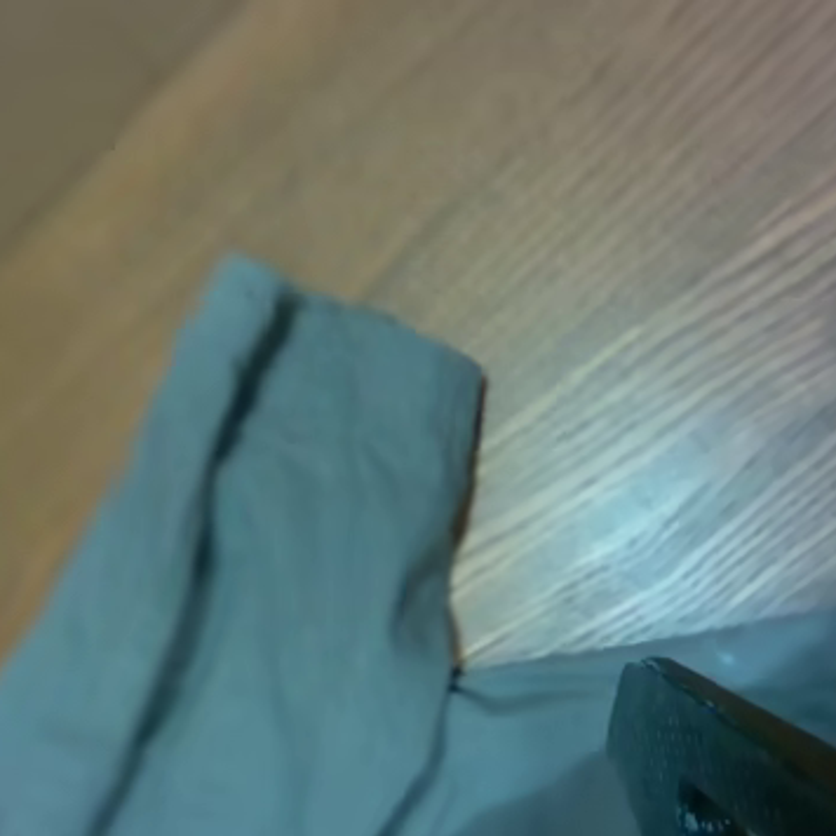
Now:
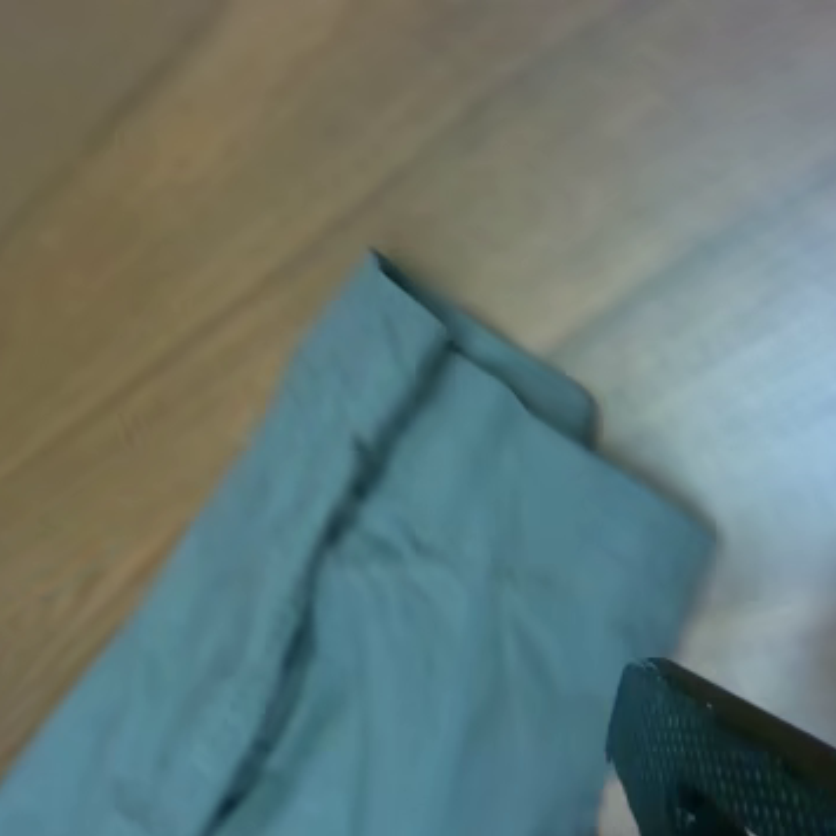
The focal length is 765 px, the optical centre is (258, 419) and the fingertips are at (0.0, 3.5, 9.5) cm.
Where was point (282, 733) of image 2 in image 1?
[194, 651]
